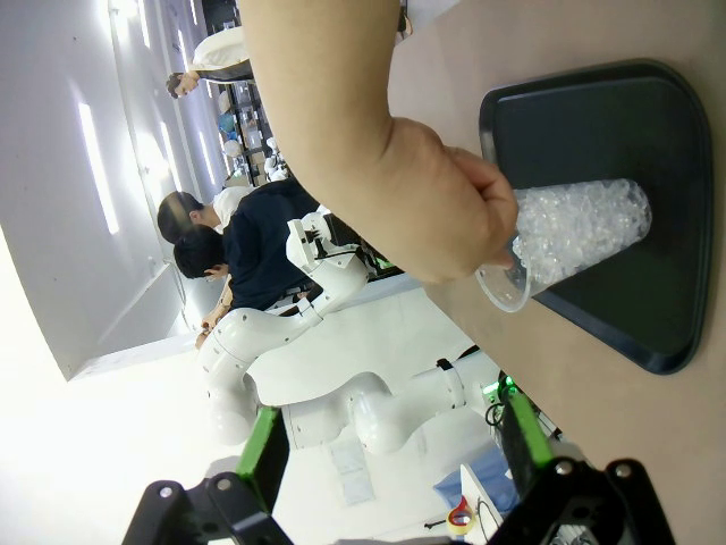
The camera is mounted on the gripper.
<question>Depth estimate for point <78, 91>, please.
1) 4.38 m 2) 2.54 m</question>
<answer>2</answer>
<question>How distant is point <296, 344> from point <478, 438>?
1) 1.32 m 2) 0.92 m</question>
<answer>1</answer>
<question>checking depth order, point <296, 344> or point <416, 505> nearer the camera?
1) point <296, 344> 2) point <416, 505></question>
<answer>1</answer>
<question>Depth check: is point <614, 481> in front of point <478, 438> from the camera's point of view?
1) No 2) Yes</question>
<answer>2</answer>
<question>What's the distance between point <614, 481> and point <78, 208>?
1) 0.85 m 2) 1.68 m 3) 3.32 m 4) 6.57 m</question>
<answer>3</answer>
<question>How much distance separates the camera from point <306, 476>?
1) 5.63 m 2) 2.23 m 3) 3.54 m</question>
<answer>2</answer>
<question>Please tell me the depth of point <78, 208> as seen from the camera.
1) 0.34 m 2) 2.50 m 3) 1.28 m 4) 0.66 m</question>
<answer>2</answer>
